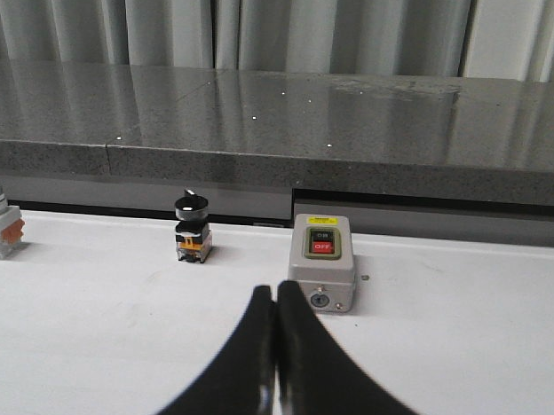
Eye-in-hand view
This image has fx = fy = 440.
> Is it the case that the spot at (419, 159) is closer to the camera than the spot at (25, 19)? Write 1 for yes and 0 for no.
1
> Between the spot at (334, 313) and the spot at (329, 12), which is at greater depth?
That's the spot at (329, 12).
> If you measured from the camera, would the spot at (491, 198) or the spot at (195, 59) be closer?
The spot at (491, 198) is nearer.
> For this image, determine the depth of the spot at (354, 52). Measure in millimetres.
About 1115 mm from the camera.
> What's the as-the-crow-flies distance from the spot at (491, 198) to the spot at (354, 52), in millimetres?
It's about 738 mm.
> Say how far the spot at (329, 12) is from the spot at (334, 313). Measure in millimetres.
Approximately 842 mm.
